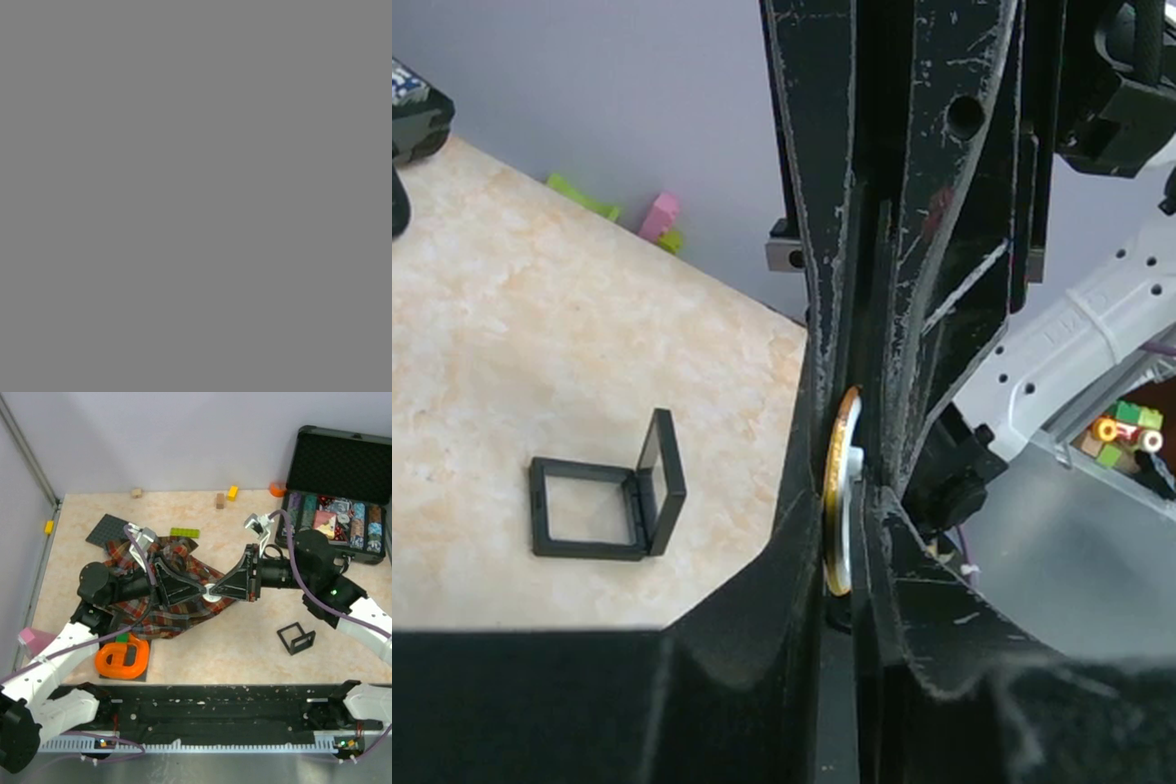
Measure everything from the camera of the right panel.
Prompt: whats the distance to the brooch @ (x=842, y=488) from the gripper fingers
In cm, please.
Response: 0.4

